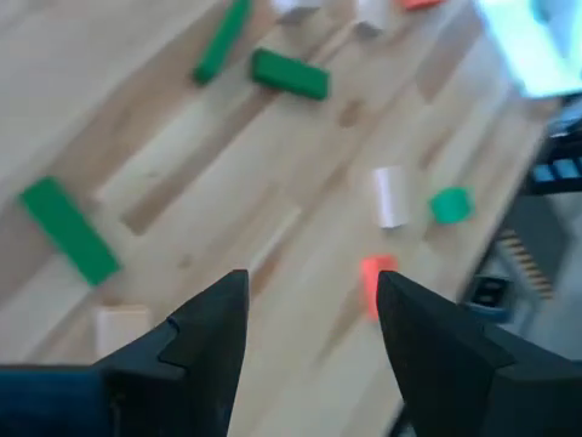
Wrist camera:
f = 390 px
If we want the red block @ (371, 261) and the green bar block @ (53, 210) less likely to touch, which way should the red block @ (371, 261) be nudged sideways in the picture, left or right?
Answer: right
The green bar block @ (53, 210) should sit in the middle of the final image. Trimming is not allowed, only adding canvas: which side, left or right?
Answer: left
